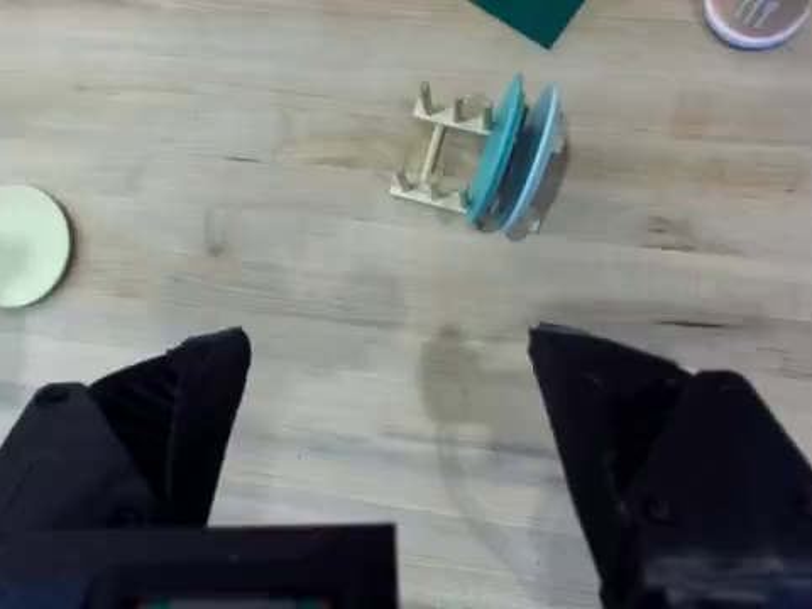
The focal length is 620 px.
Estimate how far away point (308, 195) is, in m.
0.547
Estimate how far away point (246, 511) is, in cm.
53.6
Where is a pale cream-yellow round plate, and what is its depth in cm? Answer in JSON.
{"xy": [14, 244], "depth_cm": 58.3}
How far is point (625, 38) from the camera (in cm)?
51.7
